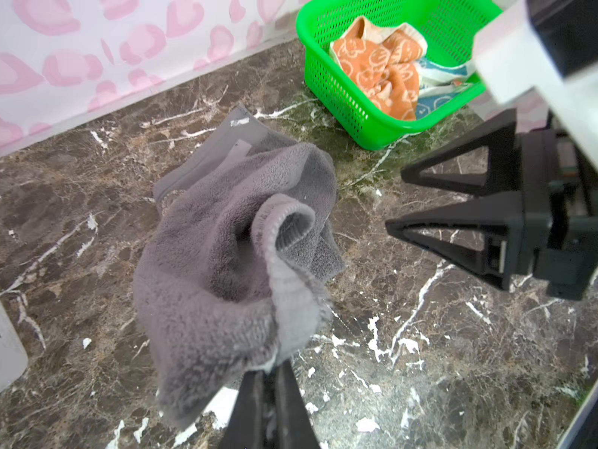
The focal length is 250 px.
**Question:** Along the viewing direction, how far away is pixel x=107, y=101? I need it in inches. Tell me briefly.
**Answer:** Along the camera's viewing axis, pixel x=107, y=101 is 15.0in out.

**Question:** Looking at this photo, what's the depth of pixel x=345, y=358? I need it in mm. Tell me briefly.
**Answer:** The camera is separated from pixel x=345, y=358 by 326mm.

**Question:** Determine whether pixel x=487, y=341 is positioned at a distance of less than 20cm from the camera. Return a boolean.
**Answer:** false

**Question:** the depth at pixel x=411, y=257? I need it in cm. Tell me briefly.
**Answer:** Pixel x=411, y=257 sits 39.7cm from the camera.

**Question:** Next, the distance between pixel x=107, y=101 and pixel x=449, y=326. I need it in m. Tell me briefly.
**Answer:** Measured point to point, pixel x=107, y=101 and pixel x=449, y=326 are 0.613m apart.

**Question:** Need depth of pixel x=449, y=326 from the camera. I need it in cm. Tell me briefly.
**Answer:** Pixel x=449, y=326 lies at roughly 37.3cm from the camera.

